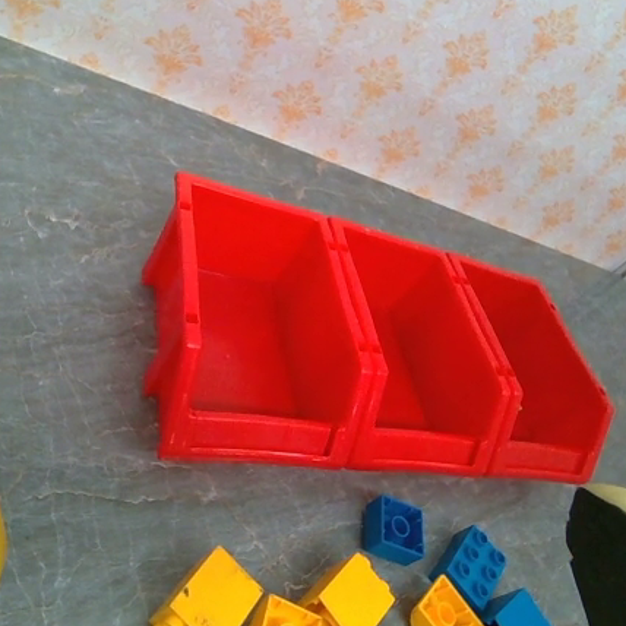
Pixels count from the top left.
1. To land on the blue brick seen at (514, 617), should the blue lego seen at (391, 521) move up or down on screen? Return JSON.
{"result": "down"}
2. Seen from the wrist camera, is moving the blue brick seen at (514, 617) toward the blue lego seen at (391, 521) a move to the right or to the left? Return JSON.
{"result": "left"}
